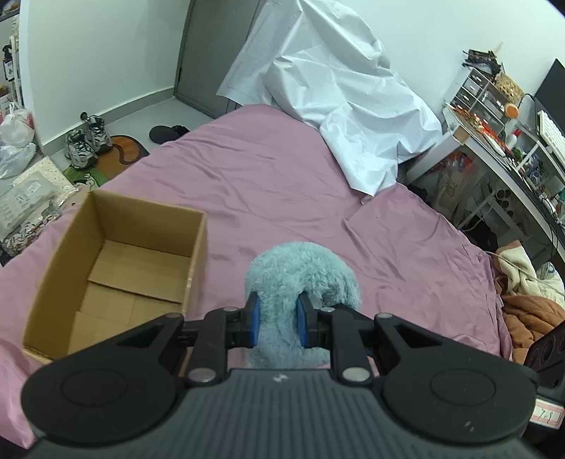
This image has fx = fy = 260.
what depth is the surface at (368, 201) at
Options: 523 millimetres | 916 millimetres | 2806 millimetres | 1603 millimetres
523 millimetres
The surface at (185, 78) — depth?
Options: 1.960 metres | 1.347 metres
1.347 metres
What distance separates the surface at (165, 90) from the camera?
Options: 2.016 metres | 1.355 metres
1.355 metres
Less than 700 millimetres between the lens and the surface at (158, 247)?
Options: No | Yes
Yes
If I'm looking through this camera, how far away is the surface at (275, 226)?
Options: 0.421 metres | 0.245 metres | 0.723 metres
0.421 metres
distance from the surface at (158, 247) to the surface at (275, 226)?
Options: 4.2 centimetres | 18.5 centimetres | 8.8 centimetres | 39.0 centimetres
18.5 centimetres
